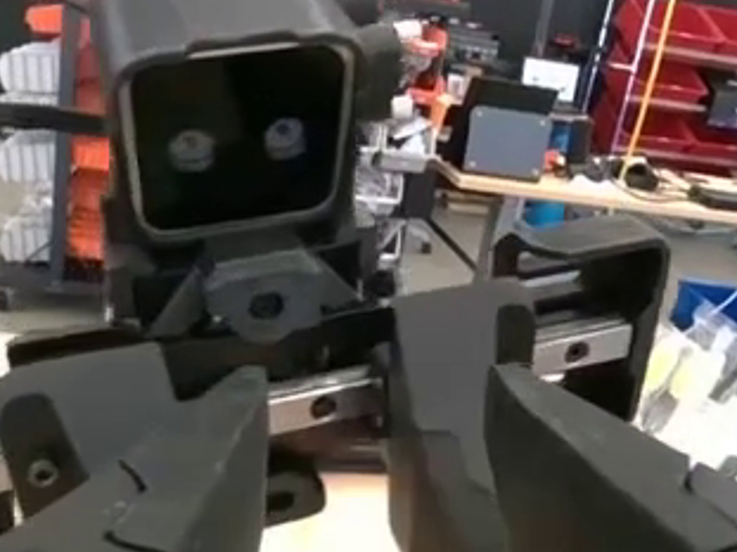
How far does the camera sit from pixel (700,304) in metres?
=> approx. 3.03m
what's the real distance pixel (88,294) to pixel (546,543)
Measure in metres.
=> approx. 2.61m
need distance pixel (681,39) to pixel (619,178)
Measure in metres.
=> approx. 2.67m
Pixel (619,178) — depth in metres?
=> approx. 2.35m
Quick one: depth of pixel (242,349) in metres?
=> approx. 0.16m
Which is the closer of the two, pixel (681,39) or pixel (546,543)?
=> pixel (546,543)
What depth would a depth sensor at the camera report for pixel (389,69) in metres?
=> approx. 0.16m
How long would a straight line from pixel (389,69) to pixel (242,349) be in metres?
=> approx. 0.06m
